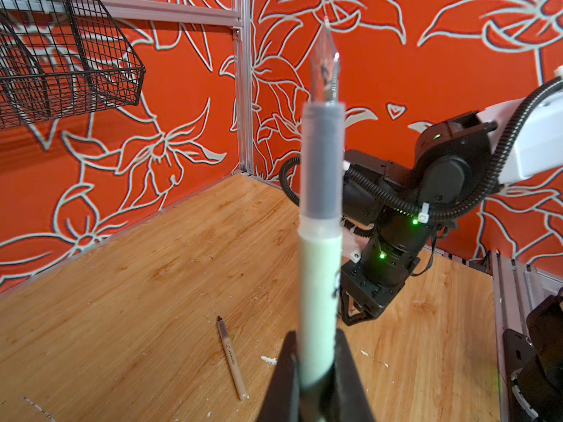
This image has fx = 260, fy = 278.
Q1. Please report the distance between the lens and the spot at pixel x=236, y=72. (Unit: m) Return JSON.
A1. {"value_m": 0.746}

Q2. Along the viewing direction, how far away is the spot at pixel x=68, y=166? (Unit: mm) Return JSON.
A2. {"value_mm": 515}

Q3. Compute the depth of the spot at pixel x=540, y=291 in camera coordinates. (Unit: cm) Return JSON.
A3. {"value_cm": 47.9}

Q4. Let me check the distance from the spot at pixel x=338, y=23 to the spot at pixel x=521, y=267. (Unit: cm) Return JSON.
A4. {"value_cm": 65.2}

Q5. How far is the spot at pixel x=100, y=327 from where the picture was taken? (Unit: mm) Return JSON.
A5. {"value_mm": 434}

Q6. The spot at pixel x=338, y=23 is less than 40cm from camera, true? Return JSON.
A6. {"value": false}

